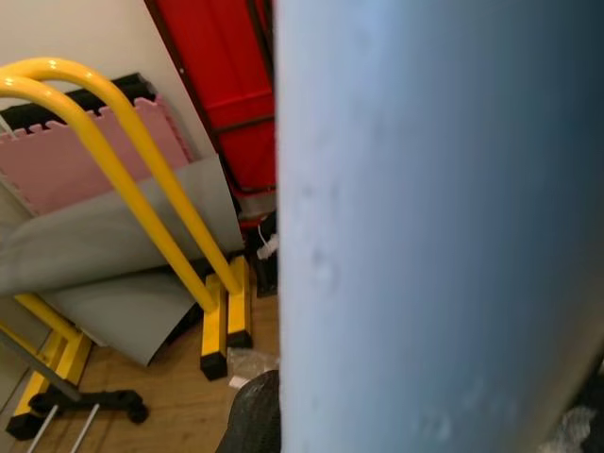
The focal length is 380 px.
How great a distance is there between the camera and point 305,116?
0.064 metres

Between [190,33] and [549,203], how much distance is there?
0.914m

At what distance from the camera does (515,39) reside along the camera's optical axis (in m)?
0.064

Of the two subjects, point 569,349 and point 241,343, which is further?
point 241,343

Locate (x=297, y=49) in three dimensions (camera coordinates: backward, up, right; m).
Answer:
(-0.063, 0.029, -0.001)

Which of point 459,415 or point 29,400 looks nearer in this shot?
point 459,415

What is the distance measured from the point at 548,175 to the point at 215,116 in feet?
3.064

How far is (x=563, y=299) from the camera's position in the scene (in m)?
0.067

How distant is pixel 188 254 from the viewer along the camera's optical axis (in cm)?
90.8

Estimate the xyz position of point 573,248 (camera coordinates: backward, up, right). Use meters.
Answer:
(-0.061, -0.004, 0.044)

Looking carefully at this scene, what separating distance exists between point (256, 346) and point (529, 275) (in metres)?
0.919

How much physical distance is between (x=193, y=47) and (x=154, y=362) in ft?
2.496

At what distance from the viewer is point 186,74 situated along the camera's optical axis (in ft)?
2.826

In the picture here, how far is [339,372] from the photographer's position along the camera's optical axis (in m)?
0.063

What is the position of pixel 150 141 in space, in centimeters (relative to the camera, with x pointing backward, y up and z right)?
(-74.8, 16.3, -29.9)

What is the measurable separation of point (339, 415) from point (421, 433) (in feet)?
0.047

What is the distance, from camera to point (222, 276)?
37.00 inches

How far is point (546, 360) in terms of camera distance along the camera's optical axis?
6.7 centimetres

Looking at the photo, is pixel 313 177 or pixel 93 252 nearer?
pixel 313 177

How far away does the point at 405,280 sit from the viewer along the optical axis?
0.054m

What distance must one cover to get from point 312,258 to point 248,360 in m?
0.879
